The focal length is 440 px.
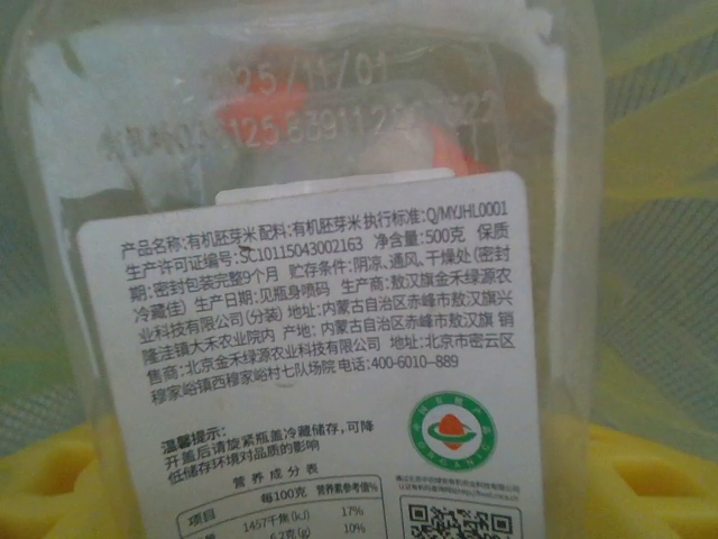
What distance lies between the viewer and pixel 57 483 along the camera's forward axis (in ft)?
0.206

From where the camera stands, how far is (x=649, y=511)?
0.055 meters
